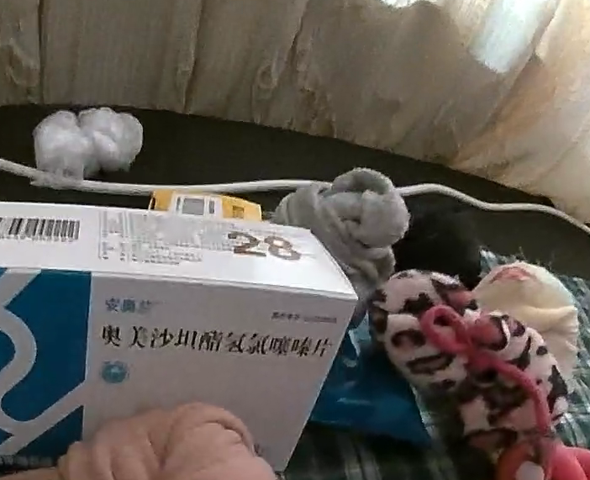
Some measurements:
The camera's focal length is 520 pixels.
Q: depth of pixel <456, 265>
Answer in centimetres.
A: around 29.1 cm
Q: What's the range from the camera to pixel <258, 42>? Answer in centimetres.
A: around 41.0 cm
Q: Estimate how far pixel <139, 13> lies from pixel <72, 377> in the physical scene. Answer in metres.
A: around 0.336 m
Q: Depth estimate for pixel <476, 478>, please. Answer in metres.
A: around 0.190 m
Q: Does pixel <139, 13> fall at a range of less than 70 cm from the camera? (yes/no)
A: yes
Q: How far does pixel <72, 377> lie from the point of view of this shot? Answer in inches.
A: around 4.6 in
